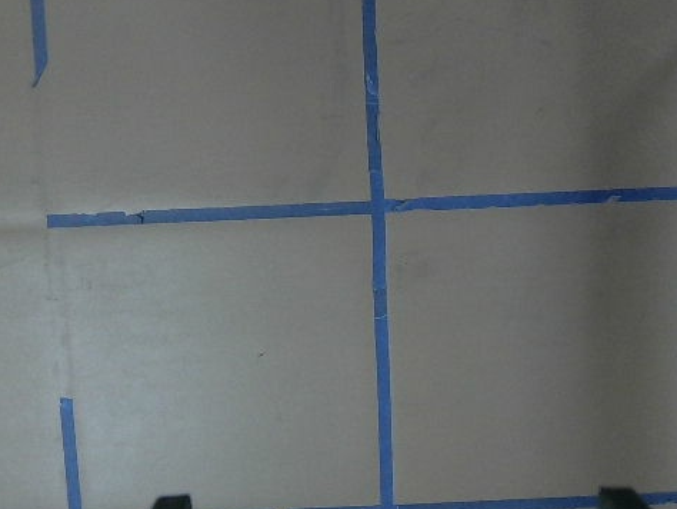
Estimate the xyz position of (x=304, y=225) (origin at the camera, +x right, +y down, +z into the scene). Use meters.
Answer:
(-0.025, -0.022, 0.503)

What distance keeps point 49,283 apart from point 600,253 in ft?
1.380

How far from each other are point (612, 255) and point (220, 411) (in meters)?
0.324

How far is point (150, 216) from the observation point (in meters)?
0.503

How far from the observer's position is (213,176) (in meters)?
0.500

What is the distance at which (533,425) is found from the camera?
1.696 ft

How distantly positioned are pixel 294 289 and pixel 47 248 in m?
0.190

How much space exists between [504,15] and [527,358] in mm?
258

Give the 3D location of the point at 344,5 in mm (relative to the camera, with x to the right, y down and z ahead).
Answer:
(5, -182, 490)

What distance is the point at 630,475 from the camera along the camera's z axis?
0.520 m

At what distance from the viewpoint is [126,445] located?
1.700ft

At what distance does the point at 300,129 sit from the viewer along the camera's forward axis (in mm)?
497

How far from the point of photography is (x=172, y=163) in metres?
0.499

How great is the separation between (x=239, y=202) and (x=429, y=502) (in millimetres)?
278

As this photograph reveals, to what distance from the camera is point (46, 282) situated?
0.507m

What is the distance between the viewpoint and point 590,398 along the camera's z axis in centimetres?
51.5

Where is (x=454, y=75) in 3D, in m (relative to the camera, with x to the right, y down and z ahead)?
(0.086, -0.133, 0.494)

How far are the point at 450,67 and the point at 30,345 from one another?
1.252 feet
